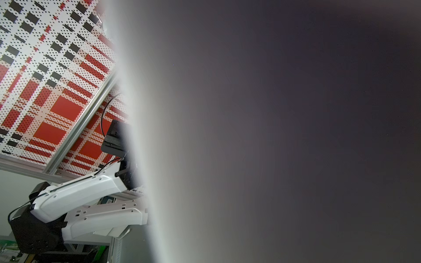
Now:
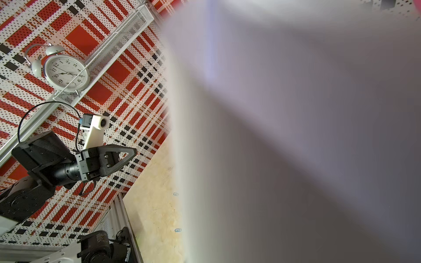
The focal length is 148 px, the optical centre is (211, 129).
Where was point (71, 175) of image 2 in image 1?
moved
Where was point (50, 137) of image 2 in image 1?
moved
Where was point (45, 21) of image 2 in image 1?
out of view
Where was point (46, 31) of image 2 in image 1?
out of view
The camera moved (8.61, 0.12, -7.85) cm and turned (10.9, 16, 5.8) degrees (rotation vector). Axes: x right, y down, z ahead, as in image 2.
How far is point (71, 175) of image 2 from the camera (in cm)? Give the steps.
Same point in image 1: it moved, so can't triangulate
Depth ≈ 34.5 cm
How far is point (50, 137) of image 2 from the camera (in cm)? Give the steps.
Same point in image 1: it moved, so can't triangulate
Depth ≈ 32.9 cm
